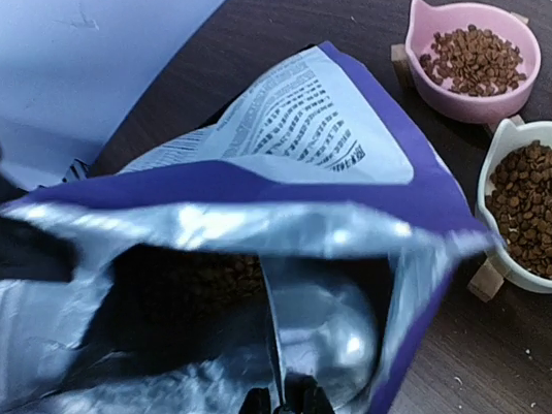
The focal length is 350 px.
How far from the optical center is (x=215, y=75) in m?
0.476

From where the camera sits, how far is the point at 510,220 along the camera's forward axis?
22.4 cm

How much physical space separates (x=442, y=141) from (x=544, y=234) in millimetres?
134

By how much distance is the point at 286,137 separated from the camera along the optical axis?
0.449ft

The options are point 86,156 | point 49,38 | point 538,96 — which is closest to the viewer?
point 538,96

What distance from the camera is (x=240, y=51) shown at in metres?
0.472

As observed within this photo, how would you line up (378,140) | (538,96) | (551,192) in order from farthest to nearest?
(538,96), (551,192), (378,140)

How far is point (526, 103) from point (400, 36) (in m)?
0.165

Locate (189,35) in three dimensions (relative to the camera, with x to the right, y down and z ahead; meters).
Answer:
(-0.156, -0.307, 0.565)

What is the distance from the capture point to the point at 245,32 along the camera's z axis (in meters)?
0.486

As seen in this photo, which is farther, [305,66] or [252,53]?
[252,53]

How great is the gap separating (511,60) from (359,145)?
10.54 inches

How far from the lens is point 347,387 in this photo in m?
0.097

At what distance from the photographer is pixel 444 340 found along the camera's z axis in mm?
241

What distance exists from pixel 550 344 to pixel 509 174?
139 mm

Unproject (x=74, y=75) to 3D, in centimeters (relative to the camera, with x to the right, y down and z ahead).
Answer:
(-33.2, -21.7, 48.6)

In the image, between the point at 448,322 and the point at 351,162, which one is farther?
the point at 448,322

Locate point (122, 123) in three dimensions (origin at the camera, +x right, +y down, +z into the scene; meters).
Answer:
(-0.262, -0.143, 0.548)

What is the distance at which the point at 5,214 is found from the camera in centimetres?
7.1

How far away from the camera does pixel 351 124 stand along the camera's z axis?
124 mm

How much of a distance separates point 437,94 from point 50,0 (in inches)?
21.75

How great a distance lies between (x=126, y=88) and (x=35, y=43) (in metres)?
0.183

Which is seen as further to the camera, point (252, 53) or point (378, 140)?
point (252, 53)
